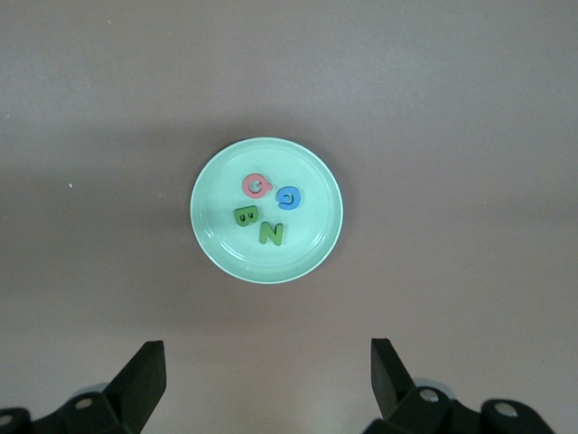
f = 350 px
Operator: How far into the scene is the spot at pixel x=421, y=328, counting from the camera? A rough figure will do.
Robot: 0.54 m.
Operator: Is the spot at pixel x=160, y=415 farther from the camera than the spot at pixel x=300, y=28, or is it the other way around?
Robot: The spot at pixel x=160, y=415.
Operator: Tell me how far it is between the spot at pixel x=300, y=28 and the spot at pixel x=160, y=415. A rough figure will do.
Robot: 0.63 m.
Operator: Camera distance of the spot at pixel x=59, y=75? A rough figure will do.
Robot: 0.43 m.
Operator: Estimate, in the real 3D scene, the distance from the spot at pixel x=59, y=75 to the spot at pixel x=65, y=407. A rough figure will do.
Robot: 0.46 m.
